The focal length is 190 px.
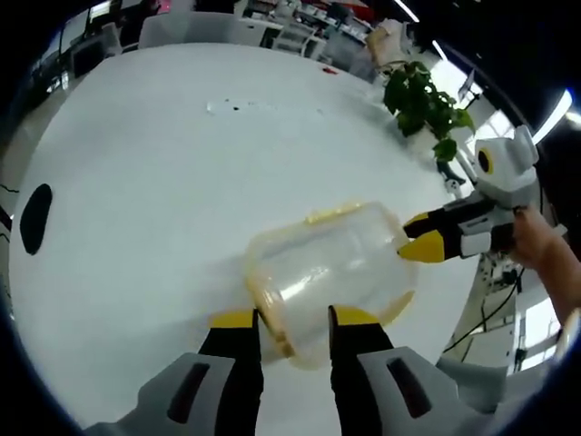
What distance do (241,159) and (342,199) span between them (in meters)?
0.163

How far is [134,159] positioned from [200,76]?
0.291 m

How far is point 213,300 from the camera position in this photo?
0.526ft

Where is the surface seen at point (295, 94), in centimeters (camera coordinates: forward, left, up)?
(41.7, -0.1, 31.3)

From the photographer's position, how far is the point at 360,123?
486 mm

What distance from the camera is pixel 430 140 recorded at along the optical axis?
0.464 meters

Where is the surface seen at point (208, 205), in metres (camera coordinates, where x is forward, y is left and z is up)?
(0.202, 0.098, 0.014)

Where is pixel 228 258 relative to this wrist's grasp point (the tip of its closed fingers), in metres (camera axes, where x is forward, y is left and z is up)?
(0.061, 0.065, 0.010)

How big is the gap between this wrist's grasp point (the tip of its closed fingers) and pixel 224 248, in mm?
97

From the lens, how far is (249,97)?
336mm

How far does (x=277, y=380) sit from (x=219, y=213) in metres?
0.190

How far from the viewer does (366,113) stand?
1.847 ft

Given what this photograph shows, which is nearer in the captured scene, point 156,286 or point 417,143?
point 156,286

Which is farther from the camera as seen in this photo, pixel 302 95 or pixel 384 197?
pixel 302 95

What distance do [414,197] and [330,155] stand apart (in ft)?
0.813

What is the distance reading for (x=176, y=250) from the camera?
16.6 cm

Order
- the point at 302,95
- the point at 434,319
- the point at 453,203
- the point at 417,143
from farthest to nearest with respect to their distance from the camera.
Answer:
the point at 417,143, the point at 302,95, the point at 434,319, the point at 453,203

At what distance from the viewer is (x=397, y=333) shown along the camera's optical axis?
21.7 centimetres

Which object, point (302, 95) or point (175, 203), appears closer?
point (175, 203)

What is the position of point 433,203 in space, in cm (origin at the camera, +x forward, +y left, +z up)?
(45.7, -40.5, 4.5)

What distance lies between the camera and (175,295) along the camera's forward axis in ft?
0.479

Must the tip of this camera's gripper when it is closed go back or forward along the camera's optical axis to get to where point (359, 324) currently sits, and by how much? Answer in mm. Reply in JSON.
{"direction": "back", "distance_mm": 44}

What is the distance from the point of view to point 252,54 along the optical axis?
0.503 m

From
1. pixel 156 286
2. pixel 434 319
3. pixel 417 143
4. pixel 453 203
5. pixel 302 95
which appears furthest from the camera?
pixel 417 143

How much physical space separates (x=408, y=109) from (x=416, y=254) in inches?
21.87

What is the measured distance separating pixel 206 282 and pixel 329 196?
20.3 cm

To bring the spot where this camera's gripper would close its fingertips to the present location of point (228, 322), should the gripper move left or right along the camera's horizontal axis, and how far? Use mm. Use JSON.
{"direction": "left", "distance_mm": 32}
